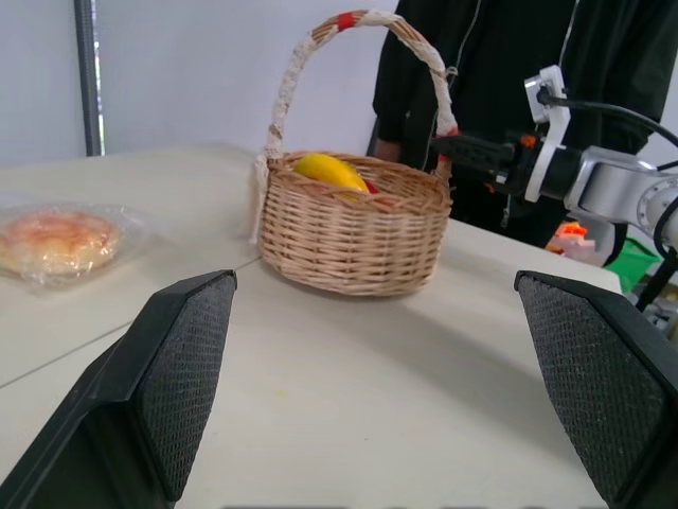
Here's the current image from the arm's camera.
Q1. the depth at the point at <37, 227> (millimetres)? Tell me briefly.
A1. Depth: 367 millimeters.

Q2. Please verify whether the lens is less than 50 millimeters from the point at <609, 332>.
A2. Nope

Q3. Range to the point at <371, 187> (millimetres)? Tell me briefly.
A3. It's roughly 487 millimeters from the lens.

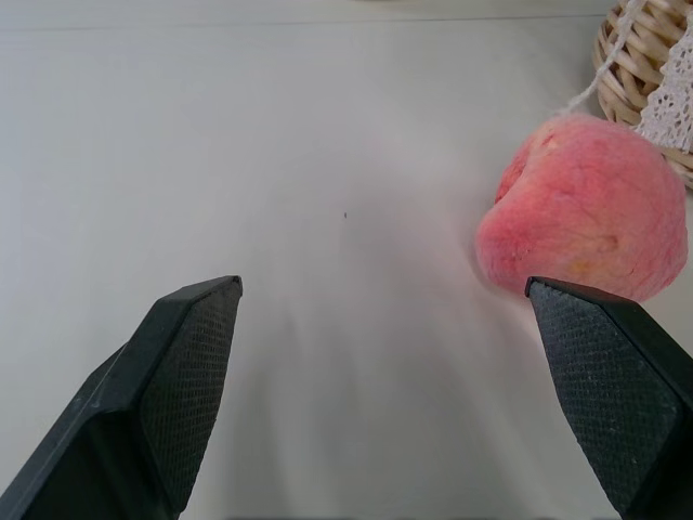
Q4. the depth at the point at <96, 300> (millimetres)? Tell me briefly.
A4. Depth: 141 millimeters.

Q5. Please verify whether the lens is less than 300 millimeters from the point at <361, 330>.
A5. Yep

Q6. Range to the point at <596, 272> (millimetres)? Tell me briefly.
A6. It's roughly 127 millimeters from the lens.

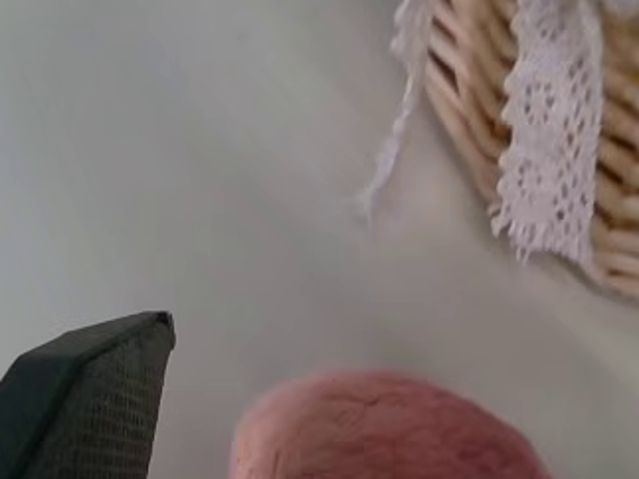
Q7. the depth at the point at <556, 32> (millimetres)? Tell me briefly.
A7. Depth: 150 millimeters.

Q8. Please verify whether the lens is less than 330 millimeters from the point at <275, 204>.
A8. Yep

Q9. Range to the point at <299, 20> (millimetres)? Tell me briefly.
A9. It's roughly 259 millimeters from the lens.

